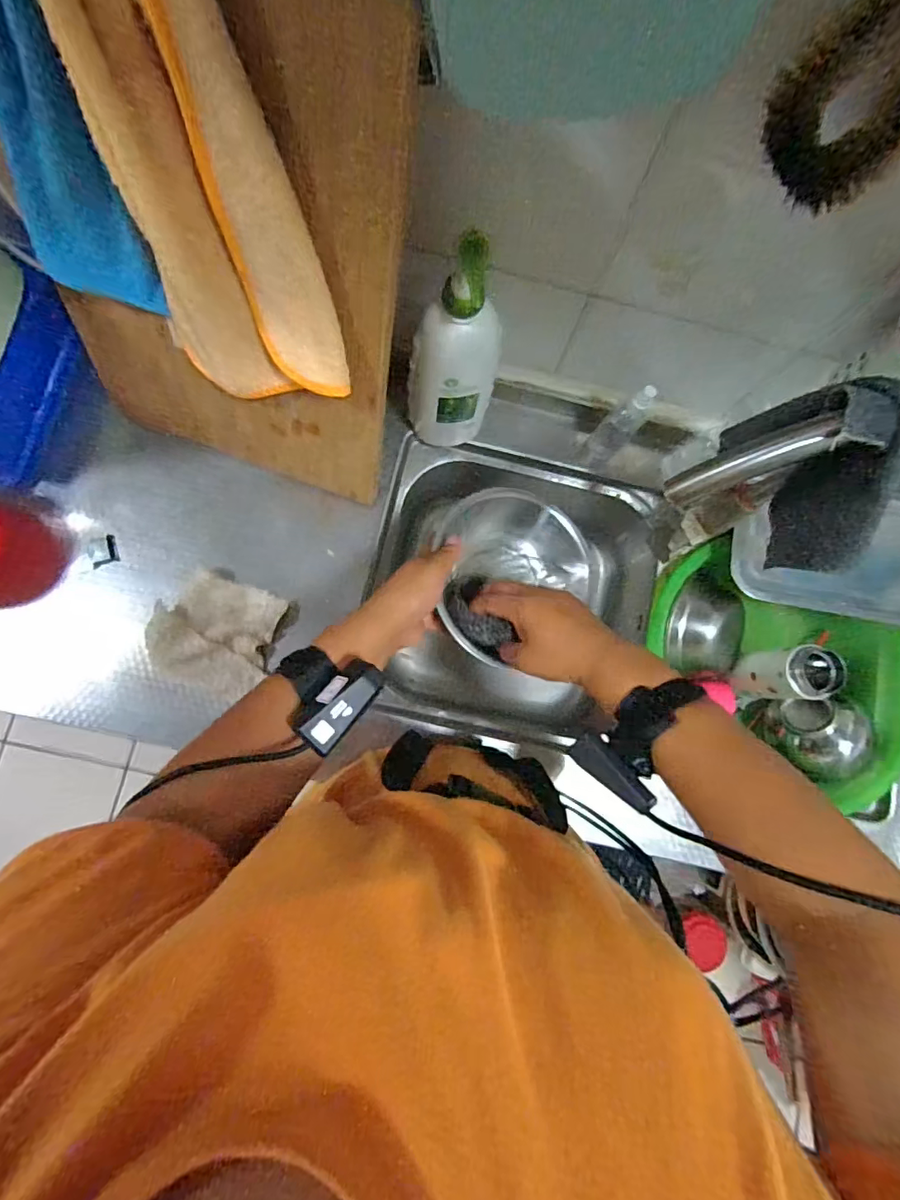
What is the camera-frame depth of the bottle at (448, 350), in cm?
55.7
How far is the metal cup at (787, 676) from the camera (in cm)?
66.2
